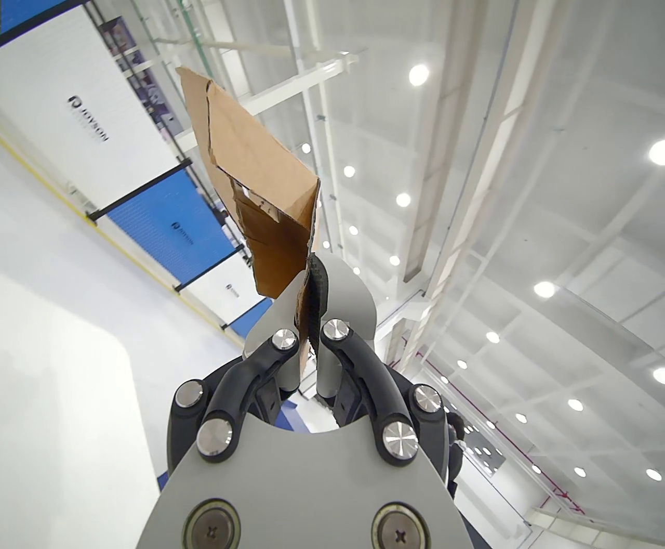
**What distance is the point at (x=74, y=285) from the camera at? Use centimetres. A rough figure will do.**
169 centimetres

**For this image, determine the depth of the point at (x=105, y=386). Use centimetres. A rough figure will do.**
37 centimetres

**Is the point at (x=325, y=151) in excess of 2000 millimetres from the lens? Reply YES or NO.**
YES

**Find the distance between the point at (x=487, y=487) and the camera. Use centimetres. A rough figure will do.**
544 centimetres

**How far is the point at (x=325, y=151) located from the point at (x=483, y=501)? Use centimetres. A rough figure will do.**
864 centimetres

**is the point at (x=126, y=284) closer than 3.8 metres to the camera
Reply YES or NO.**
YES

